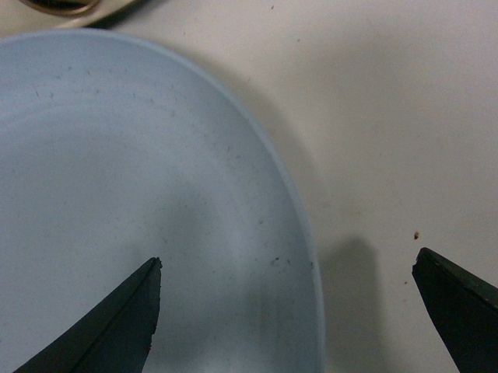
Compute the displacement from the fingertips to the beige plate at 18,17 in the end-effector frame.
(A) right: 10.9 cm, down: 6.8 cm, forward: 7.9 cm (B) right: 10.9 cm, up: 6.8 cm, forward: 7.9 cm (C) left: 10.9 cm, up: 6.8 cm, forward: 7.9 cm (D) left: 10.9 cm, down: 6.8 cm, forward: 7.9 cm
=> C
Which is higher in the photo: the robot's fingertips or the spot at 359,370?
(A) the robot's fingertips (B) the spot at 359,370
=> A
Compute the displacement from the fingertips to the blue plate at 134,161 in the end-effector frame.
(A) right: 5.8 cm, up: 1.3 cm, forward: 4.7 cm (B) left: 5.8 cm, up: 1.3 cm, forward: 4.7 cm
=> B
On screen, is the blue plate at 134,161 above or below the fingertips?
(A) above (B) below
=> A
